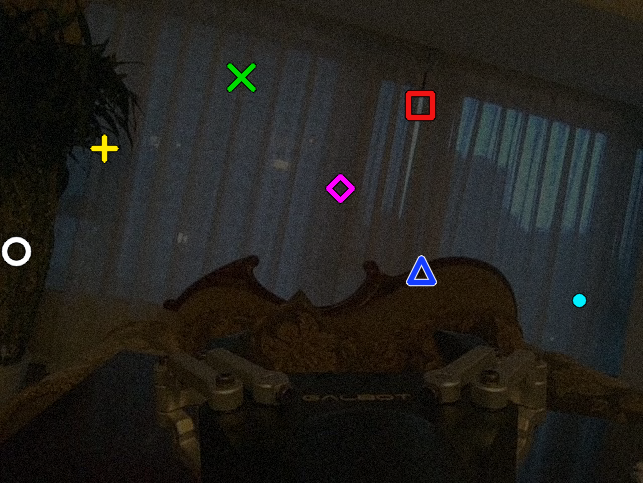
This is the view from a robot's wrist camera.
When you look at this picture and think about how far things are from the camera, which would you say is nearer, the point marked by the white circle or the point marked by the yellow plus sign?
The point marked by the white circle is nearer.

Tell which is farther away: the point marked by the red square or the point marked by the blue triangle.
The point marked by the red square sits farther back.

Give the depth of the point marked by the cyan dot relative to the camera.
The depth is 2.78m.

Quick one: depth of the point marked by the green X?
Somewhere near 2.37m.

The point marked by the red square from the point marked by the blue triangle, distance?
That's roughly 1.22m.

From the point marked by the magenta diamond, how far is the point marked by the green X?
Roughly 0.89m.

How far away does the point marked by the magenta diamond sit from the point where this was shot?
Around 2.49m.

